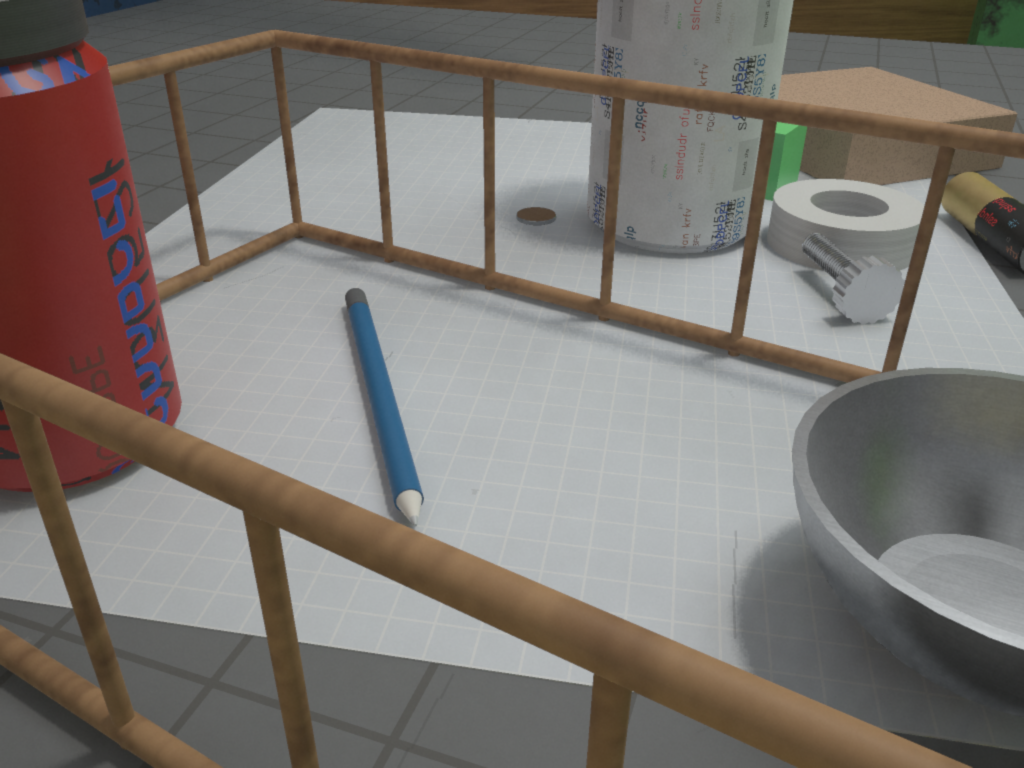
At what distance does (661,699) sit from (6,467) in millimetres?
205

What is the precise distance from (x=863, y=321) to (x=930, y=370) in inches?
4.22

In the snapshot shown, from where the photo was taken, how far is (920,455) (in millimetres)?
229

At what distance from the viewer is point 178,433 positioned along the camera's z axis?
4.64 inches

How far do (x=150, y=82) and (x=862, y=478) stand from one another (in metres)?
0.586

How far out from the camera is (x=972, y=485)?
0.748ft

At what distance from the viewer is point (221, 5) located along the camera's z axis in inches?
35.94

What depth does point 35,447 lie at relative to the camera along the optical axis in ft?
0.455

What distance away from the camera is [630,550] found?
8.89 inches

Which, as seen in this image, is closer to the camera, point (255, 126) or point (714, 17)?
point (714, 17)

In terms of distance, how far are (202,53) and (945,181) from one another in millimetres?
250

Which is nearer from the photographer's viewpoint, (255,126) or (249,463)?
(249,463)

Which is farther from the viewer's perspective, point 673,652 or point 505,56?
point 505,56

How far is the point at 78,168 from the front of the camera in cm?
20.9

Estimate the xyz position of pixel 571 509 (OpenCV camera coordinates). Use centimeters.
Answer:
(1.6, 3.3, 23.9)

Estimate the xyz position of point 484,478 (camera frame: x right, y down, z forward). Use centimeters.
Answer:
(-0.8, 2.6, 25.0)

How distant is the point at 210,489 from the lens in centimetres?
11.2

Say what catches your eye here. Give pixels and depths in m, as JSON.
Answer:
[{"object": "battery", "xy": [988, 214], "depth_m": 0.383}]
